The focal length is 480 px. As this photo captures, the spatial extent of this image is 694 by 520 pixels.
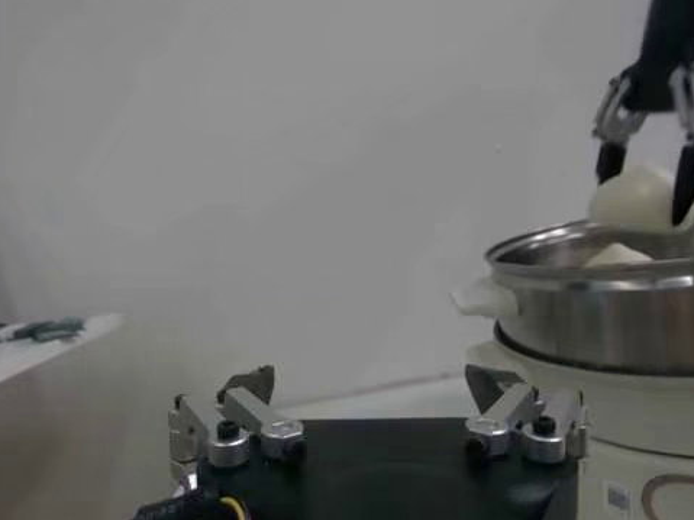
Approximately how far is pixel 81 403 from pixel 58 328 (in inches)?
12.13

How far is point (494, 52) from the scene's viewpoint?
0.681 m

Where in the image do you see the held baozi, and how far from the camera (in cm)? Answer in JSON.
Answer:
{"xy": [639, 197], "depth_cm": 38.1}

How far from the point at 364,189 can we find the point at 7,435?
744 mm

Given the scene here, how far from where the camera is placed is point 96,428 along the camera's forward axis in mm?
800

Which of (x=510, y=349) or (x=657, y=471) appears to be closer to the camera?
(x=657, y=471)

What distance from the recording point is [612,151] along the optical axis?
16.70 inches

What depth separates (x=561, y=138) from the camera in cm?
68.7

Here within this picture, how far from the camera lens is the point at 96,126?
740 mm

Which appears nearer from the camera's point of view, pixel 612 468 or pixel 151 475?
pixel 612 468

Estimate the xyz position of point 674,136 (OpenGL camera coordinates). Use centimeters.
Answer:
(46.9, 17.6, -67.6)

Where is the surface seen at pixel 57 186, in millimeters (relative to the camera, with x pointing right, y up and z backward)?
(-464, 118, -756)

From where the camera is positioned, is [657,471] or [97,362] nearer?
[657,471]

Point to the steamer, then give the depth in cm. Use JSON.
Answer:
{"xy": [646, 317], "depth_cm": 28.2}

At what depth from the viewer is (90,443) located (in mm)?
804

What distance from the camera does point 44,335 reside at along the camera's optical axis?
1.765 feet

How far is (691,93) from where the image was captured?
0.343 metres

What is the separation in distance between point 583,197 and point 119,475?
876 millimetres

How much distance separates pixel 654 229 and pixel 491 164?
1.102ft
